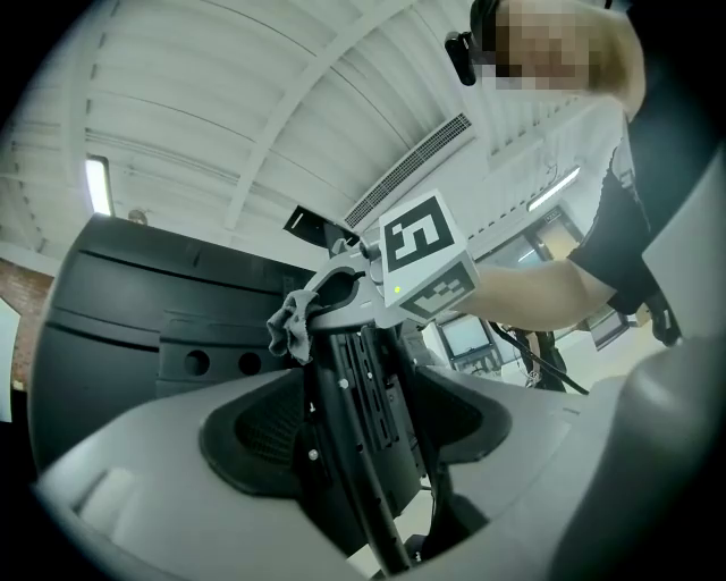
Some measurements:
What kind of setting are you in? An indoor room with a white ceiling
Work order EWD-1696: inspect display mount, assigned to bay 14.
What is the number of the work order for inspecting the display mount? The work order number is EWD-1696.
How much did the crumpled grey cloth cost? I can't tell what the cloth cost from this photo.
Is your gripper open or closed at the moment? Open
How far away from the viewer does the TV stand post at pixel <364, 420> sit? Round it. 26 centimetres
